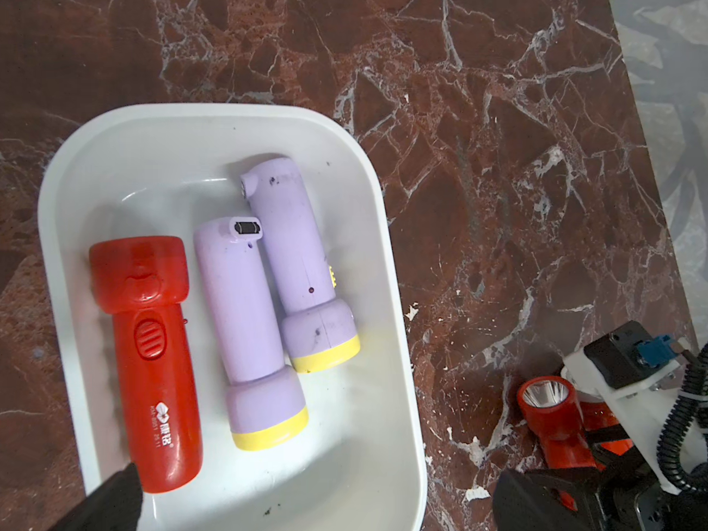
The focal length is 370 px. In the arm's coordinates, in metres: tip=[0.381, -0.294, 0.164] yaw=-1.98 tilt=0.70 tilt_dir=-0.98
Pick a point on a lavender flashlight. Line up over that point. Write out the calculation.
Lavender flashlight: pixel (265, 395)
Going straight down, the gripper lands at: (228, 399)
Offset right in the image ≈ 0.018 m
Offset up in the image ≈ 0.002 m
Image right, in the arm's axes = (cos(yaw), sin(yaw)) = (cos(-1.98), sin(-1.98)) = (-0.398, -0.917)
Image up, in the arm's axes = (-sin(yaw), cos(yaw)) = (0.917, -0.398)
Move = offset right × image right + offset up × image up = 0.018 × (-0.398, -0.917) + 0.002 × (0.917, -0.398) = (-0.005, -0.017) m
Target = tip + move = (0.381, -0.294) + (-0.005, -0.017) = (0.376, -0.311) m
Distance to move = √((-0.005)² + (-0.017)²) = 0.018 m
Lined up before the move (within 0.02 m)? 0.018 < 0.02, so yes
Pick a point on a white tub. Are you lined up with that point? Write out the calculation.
White tub: pixel (291, 526)
Going straight down, the gripper lands at: (228, 399)
Offset right in the image ≈ 0.047 m
Offset up in the image ≈ -0.085 m
Image right, in the arm's axes = (cos(yaw), sin(yaw)) = (cos(-1.98), sin(-1.98)) = (-0.398, -0.917)
Image up, in the arm's axes = (-sin(yaw), cos(yaw)) = (0.917, -0.398)
Move = offset right × image right + offset up × image up = 0.047 × (-0.398, -0.917) + (-0.085) × (0.917, -0.398) = (-0.097, -0.009) m
Target = tip + move = (0.381, -0.294) + (-0.097, -0.009) = (0.284, -0.303) m
Distance to move = √((-0.097)² + (-0.009)²) = 0.097 m
Lined up (within 0.02 m)? 0.097 ≥ 0.02, so no
